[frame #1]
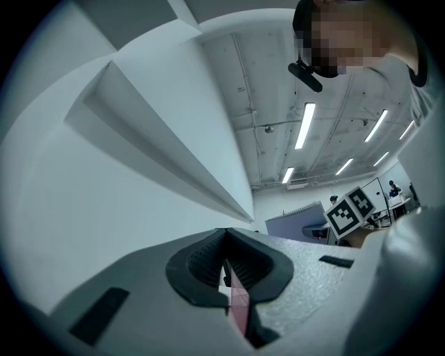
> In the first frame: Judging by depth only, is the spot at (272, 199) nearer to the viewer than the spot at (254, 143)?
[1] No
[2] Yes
[1]
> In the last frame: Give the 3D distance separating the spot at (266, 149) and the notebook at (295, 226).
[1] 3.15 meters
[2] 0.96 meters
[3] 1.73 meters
[1]
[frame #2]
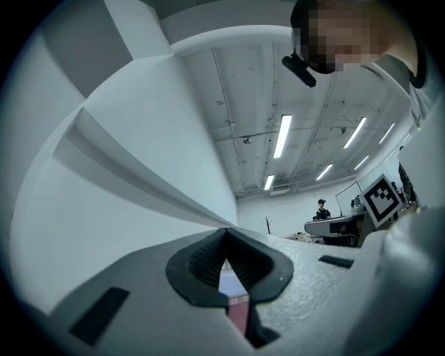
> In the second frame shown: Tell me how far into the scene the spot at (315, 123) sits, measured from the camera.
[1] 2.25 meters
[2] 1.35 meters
[1]
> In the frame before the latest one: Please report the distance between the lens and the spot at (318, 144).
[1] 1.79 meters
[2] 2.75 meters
[2]
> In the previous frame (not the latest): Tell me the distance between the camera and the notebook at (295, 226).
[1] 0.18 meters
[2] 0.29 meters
[2]
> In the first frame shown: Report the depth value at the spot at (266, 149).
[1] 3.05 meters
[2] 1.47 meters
[1]
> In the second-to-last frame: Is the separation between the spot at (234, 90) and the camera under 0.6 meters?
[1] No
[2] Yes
[1]
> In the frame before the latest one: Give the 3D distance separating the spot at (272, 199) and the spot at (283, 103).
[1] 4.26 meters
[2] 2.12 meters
[1]
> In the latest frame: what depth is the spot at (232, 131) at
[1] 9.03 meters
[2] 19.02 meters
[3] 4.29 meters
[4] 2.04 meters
[4]
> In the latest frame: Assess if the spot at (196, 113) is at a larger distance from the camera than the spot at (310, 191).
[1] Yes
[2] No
[2]
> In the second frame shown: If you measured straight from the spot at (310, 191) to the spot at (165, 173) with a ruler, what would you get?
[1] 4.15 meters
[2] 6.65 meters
[2]
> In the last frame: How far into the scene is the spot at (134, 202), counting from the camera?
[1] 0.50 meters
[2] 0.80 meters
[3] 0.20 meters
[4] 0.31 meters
[1]
